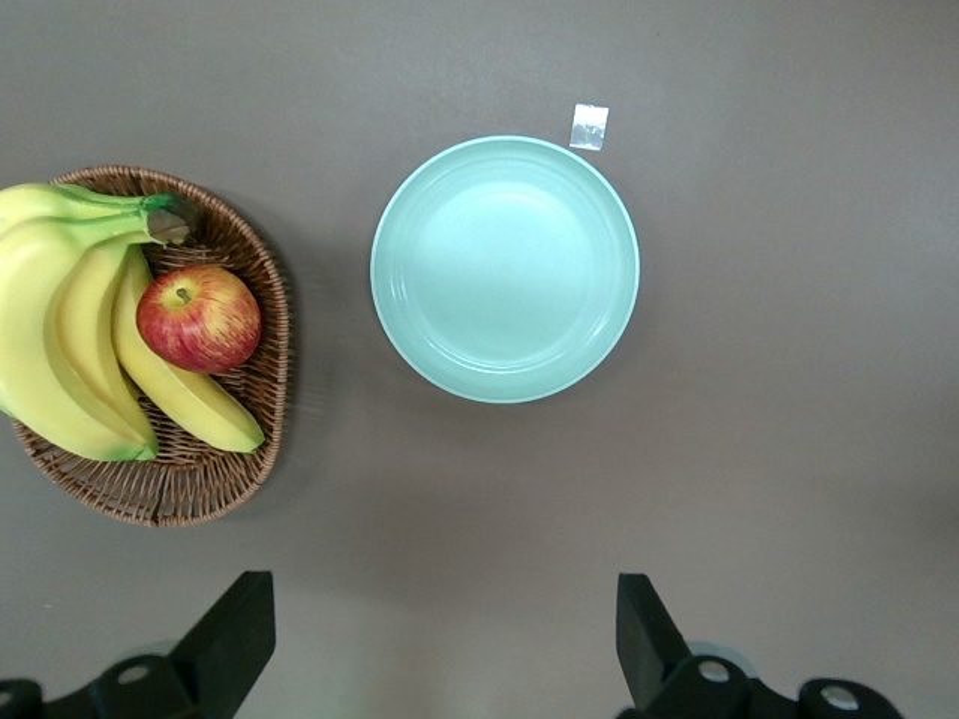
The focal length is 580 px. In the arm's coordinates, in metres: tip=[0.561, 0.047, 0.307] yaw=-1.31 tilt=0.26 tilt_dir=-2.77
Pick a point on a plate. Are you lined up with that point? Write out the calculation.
Plate: at (504, 262)
Spot straight below the gripper: (458, 311)
Error right in the image ≈ 0.036 m
Error up in the image ≈ 0.036 m
Image right, in the arm's axes = (cos(yaw), sin(yaw)) = (cos(-1.31), sin(-1.31)) = (0.258, -0.966)
Image up, in the arm's axes = (-sin(yaw), cos(yaw)) = (0.966, 0.258)
Move = error right × image right + error up × image up = 0.036 × (0.258, -0.966) + 0.036 × (0.966, 0.258) = (0.044, -0.025) m
Target = tip + move = (0.561, 0.047) + (0.044, -0.025) = (0.605, 0.022) m
Distance to move = √(0.044² + (-0.025)²) = 0.051 m
Lined up (within 0.02 m)? 0.051 ≥ 0.02, so no
